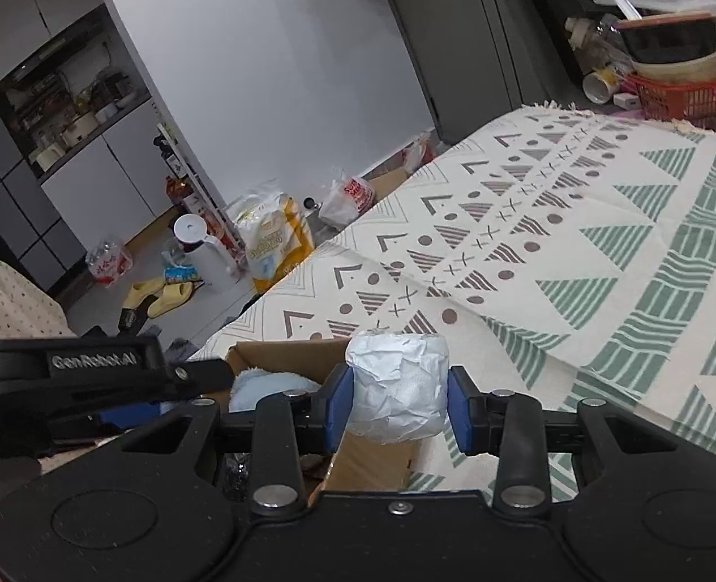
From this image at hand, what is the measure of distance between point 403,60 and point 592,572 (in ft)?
5.53

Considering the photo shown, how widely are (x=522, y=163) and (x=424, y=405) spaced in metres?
0.47

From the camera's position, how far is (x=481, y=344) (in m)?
0.34

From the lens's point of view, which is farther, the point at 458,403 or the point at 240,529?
the point at 458,403

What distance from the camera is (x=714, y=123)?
0.40 meters

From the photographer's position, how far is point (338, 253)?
539 mm

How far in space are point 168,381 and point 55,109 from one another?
2878mm

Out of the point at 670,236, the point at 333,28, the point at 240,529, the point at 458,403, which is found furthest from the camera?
the point at 333,28

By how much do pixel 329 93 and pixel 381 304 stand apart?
45.61 inches

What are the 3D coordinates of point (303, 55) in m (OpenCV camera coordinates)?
(-0.198, -0.778, 1.250)

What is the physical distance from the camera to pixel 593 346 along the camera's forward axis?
11.24 inches

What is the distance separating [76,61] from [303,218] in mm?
2146

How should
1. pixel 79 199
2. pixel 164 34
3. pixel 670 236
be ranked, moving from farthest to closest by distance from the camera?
pixel 79 199, pixel 164 34, pixel 670 236

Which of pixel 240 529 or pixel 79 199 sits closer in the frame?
pixel 240 529

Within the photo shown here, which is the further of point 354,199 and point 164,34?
point 354,199

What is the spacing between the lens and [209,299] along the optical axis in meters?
1.50

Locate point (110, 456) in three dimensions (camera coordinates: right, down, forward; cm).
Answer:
(-4.5, 3.0, 6.3)

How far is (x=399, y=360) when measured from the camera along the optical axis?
0.14 m

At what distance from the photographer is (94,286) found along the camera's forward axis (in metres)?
2.26

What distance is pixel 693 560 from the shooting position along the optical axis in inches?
1.28

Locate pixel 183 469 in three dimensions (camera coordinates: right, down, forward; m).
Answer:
(-0.030, 0.030, 0.063)

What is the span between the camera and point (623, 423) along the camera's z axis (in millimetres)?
73

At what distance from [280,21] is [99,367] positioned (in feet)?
4.54
